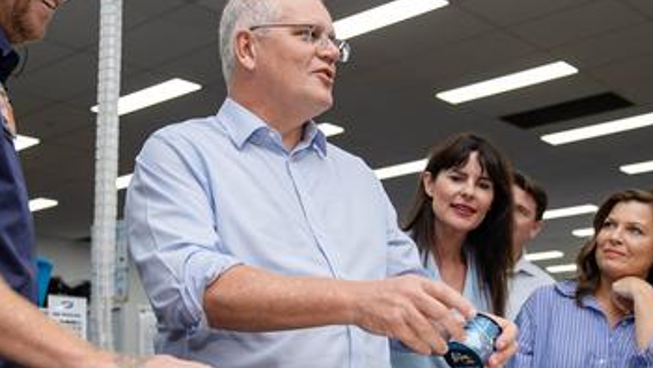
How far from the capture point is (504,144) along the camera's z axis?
1013 centimetres

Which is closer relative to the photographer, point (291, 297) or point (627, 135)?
point (291, 297)

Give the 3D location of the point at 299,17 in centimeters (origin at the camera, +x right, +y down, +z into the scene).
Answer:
(-6, -35, 202)

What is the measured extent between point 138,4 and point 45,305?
2.92 m

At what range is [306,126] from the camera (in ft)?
6.99

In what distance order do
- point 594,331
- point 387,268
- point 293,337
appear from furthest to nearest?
point 594,331, point 387,268, point 293,337

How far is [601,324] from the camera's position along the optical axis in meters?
2.83

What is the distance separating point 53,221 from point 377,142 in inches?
265

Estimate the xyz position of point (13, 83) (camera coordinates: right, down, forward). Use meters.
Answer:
(-2.56, -0.82, 7.80)

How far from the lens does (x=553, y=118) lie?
9.23 meters

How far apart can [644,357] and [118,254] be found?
4.85 ft

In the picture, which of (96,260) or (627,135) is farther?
(627,135)

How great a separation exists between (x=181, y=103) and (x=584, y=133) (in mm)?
4120

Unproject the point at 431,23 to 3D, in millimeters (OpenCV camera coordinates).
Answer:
(734, -1121, 6766)

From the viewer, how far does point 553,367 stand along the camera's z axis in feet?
9.21

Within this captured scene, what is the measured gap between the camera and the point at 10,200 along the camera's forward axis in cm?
132

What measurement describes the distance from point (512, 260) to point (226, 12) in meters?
1.41

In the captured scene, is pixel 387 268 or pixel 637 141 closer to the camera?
pixel 387 268

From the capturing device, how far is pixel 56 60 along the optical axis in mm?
7399

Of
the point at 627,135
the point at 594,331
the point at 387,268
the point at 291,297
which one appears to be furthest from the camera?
the point at 627,135

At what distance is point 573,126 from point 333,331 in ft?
26.7

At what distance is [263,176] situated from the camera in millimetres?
1949

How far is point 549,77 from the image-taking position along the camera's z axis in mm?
8025
